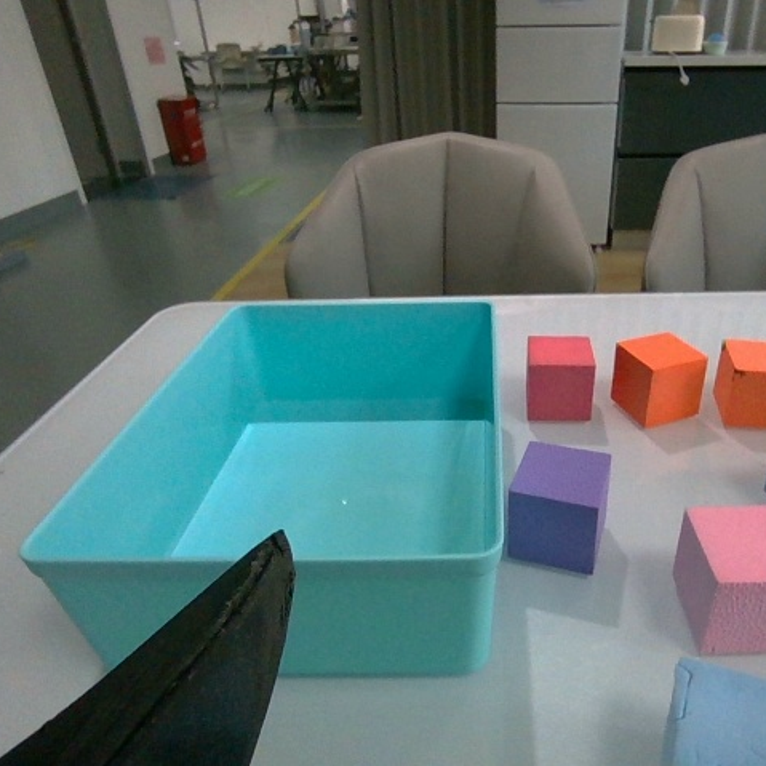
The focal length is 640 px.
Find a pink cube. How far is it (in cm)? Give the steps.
Pixel: (746, 576)
Edges: (741, 505), (747, 652)
Apparent span = √((747 - 741)² + (652 - 505)²) = 147 px
Actual span ≈ 8.3 cm
Distance = focal length · actual span / apparent span = 640 · 8.3 / 147 = 36.1 cm
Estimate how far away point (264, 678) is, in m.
0.088
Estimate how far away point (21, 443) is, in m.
0.575
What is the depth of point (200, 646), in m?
0.073
